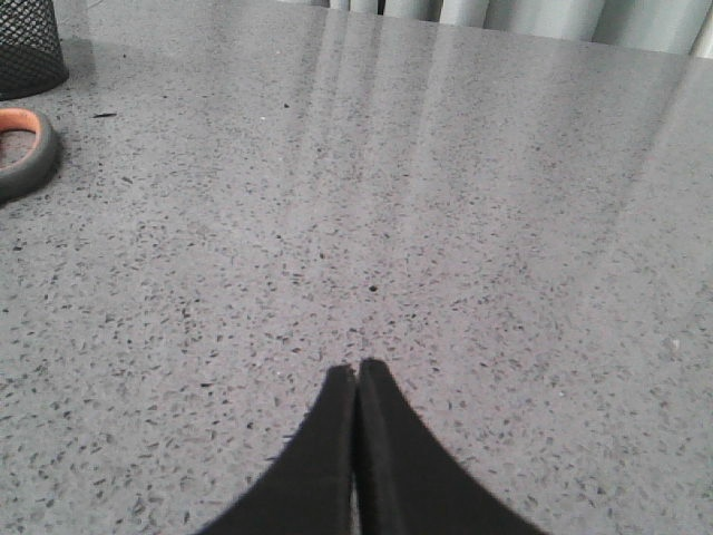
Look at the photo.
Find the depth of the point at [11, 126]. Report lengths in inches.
10.8 in.

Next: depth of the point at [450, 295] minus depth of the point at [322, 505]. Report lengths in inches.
5.9 in.

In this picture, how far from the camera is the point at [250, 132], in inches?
12.1 in.

